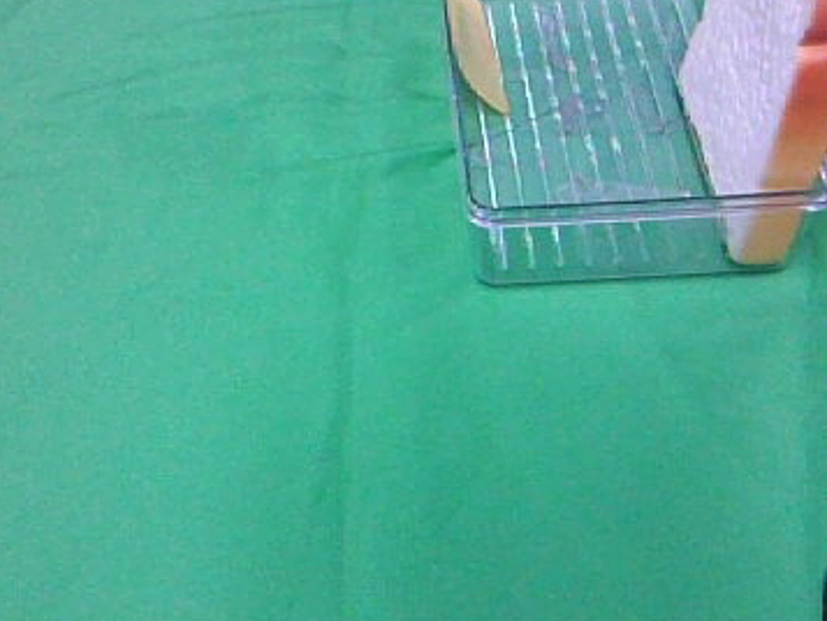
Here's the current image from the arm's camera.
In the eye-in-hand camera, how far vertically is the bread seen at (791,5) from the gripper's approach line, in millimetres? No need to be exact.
14 mm up
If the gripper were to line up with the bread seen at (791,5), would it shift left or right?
right
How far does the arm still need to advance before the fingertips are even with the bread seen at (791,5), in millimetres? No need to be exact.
274 mm
